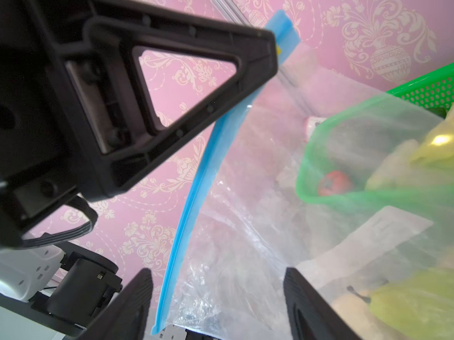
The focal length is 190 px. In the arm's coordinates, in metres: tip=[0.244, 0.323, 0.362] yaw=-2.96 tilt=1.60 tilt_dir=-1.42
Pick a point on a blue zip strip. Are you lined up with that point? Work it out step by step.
Blue zip strip: at (280, 24)
Where the gripper would land, going straight down: (217, 280)
Gap right in the image ~ 0.092 m
Gap up in the image ~ 0.030 m
Image right, in the arm's axes = (cos(yaw), sin(yaw)) = (cos(-2.96), sin(-2.96)) = (-0.984, -0.181)
Image up, in the arm's axes = (-sin(yaw), cos(yaw)) = (0.181, -0.984)
Move = gap right * image right + gap up * image up = 0.092 * (-0.984, -0.181) + 0.030 * (0.181, -0.984) = (-0.085, -0.046) m
Target = tip + move = (0.244, 0.323) + (-0.085, -0.046) = (0.159, 0.277) m
Distance to move = sqrt((-0.085)**2 + (-0.046)**2) = 0.097 m
Lined up (within 0.02 m)? 0.097 >= 0.02, so no
